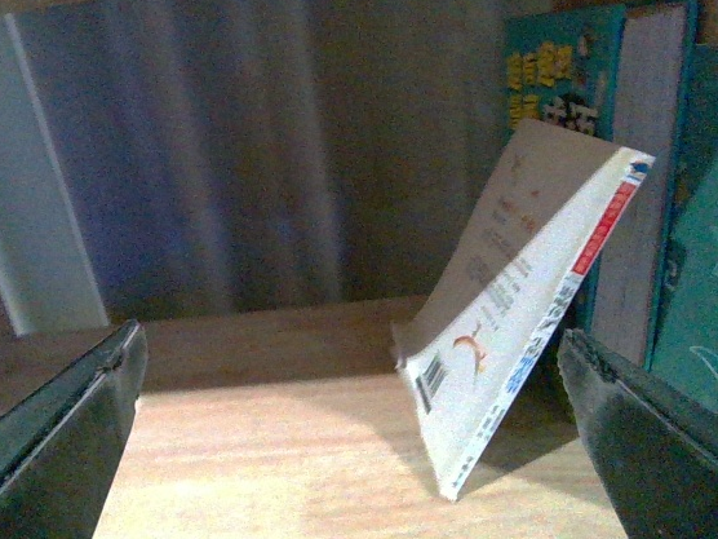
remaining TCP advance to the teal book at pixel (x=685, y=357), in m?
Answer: Approx. 0.129 m.
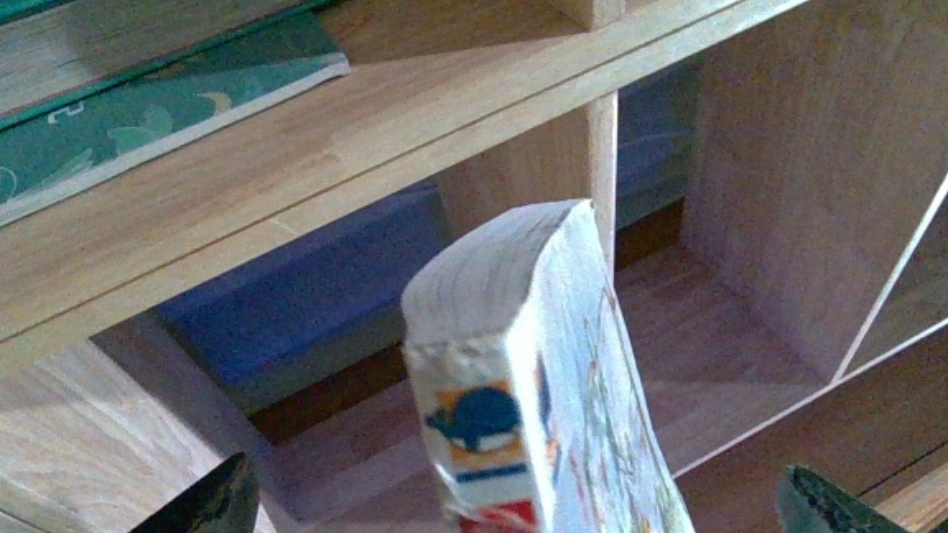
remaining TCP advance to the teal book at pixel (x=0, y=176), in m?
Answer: Approx. 0.196 m.
